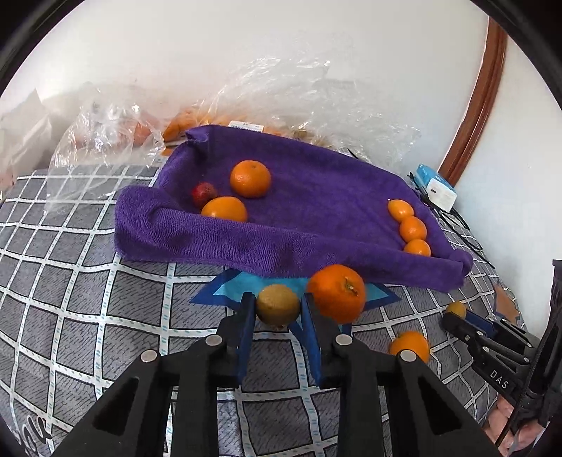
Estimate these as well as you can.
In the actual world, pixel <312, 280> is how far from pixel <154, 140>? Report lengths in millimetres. about 212 mm
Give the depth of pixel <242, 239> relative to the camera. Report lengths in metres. about 0.139 m
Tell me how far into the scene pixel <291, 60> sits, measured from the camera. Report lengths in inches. about 9.8 in
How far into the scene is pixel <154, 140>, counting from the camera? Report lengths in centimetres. about 18.6 cm
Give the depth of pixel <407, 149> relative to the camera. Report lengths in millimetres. about 366 mm
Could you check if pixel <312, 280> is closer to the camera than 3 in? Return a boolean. false
